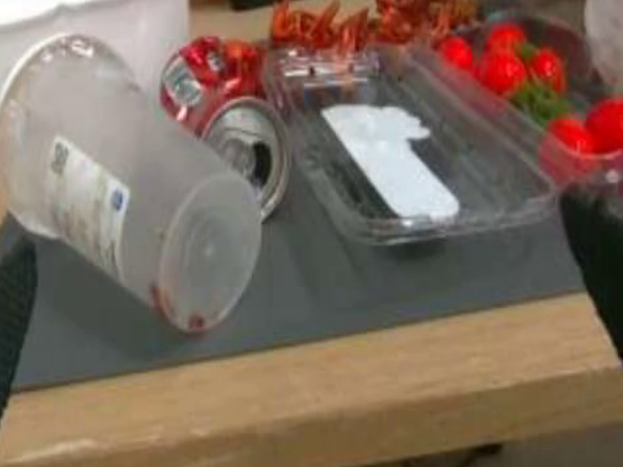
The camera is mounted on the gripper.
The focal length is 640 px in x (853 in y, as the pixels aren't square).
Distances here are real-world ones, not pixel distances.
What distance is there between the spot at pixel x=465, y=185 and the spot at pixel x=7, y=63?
26.8 cm
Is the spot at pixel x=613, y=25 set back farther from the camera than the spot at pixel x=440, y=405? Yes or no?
yes
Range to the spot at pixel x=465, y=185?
31.4 cm
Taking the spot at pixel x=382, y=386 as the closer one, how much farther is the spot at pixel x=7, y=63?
12.7 cm
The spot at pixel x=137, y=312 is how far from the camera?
28.5 cm
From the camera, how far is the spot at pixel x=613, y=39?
38.9 cm
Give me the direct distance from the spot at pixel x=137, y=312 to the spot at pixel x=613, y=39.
29.7 cm
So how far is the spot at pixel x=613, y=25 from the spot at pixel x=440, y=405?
24.6 cm
